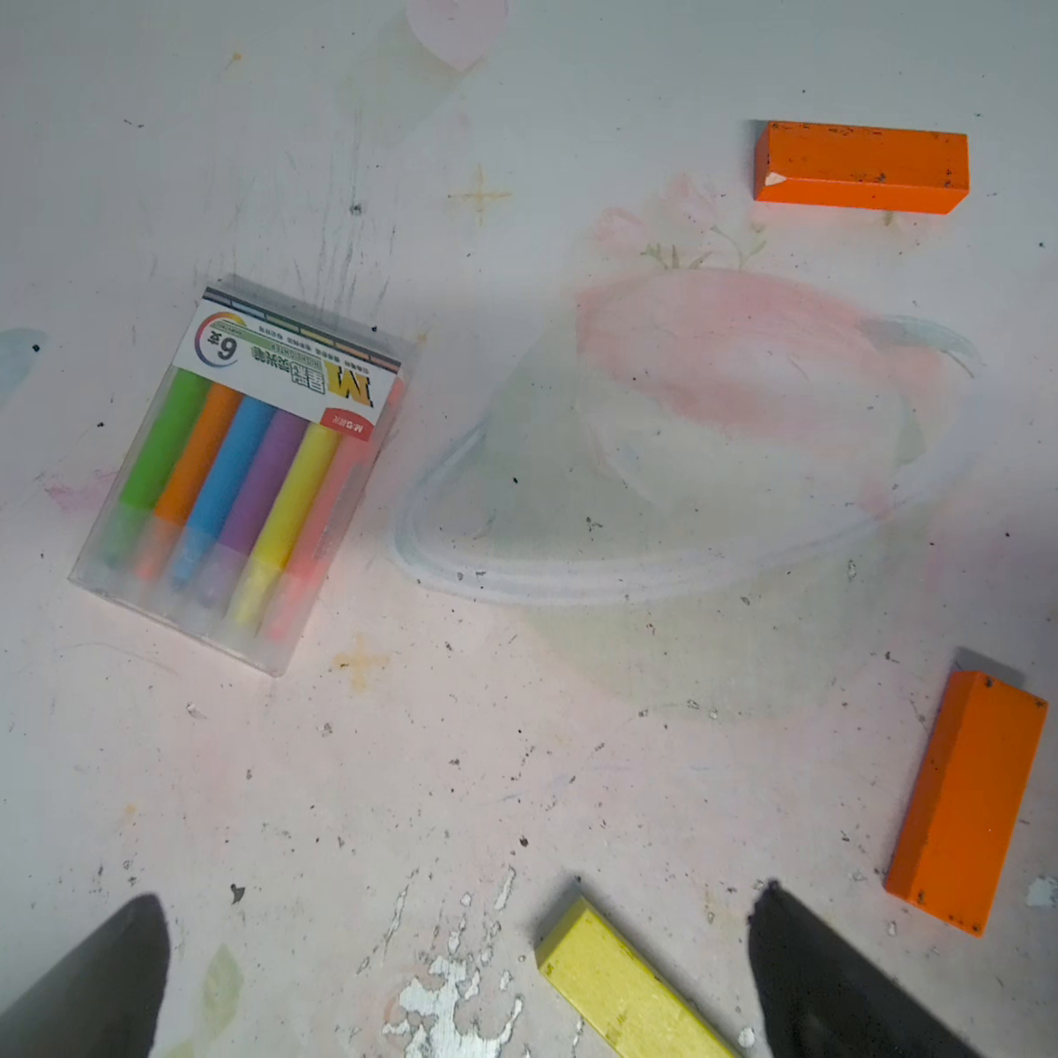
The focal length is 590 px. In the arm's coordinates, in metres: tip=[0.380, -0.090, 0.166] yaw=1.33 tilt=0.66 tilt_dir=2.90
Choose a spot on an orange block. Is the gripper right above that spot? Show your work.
Orange block: at (965, 802)
Spot straight below the gripper: (462, 763)
Offset right in the image ≈ 0.193 m
Offset up in the image ≈ -0.012 m
Image right, in the arm's axes = (cos(yaw), sin(yaw)) = (cos(1.33), sin(1.33)) = (0.238, 0.971)
Image up, in the arm's axes = (-sin(yaw), cos(yaw)) = (-0.971, 0.238)
Move = offset right * image right + offset up * image up = 0.193 * (0.238, 0.971) + (-0.012) * (-0.971, 0.238) = (0.058, 0.185) m
Target = tip + move = (0.380, -0.090) + (0.058, 0.185) = (0.438, 0.095) m
Length of the move = sqrt(0.058^2 + 0.185^2) = 0.194 m
Lined up (within 0.02 m)? 0.194 >= 0.02, so no
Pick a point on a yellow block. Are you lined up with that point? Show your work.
Yellow block: at (601, 975)
Spot straight below the gripper: (462, 763)
Offset right in the image ≈ 0.052 m
Offset up in the image ≈ -0.071 m
Image right, in the arm's axes = (cos(yaw), sin(yaw)) = (cos(1.33), sin(1.33)) = (0.238, 0.971)
Image up, in the arm's axes = (-sin(yaw), cos(yaw)) = (-0.971, 0.238)
Move = offset right * image right + offset up * image up = 0.052 * (0.238, 0.971) + (-0.071) * (-0.971, 0.238) = (0.081, 0.034) m
Target = tip + move = (0.380, -0.090) + (0.081, 0.034) = (0.461, -0.056) m
Length of the move = sqrt(0.081^2 + 0.034^2) = 0.088 m
Lined up (within 0.02 m)? 0.088 >= 0.02, so no
